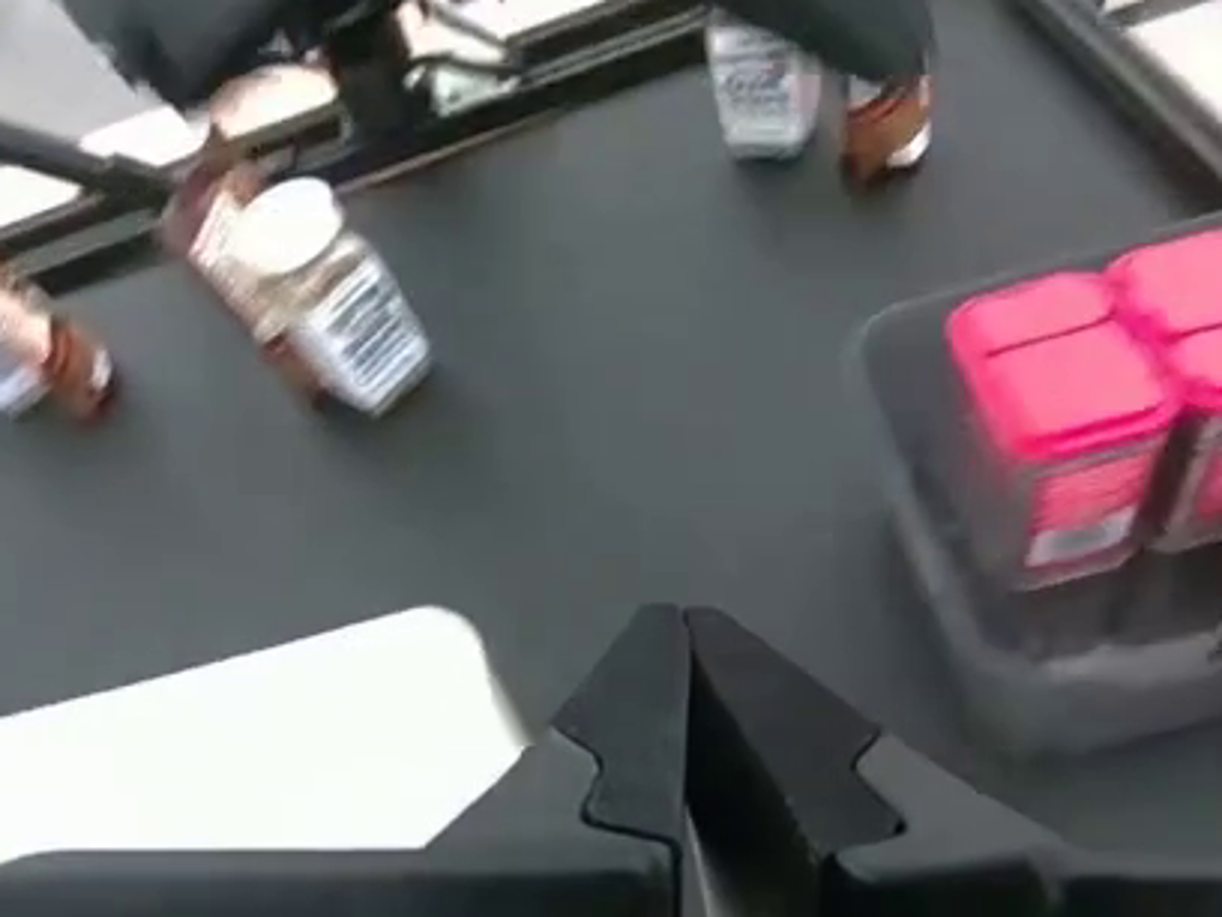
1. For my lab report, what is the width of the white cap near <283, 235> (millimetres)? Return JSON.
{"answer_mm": 48}
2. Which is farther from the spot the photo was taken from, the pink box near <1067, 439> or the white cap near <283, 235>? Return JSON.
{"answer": "white cap"}
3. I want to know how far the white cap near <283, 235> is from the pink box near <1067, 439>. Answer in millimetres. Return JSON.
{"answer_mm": 311}
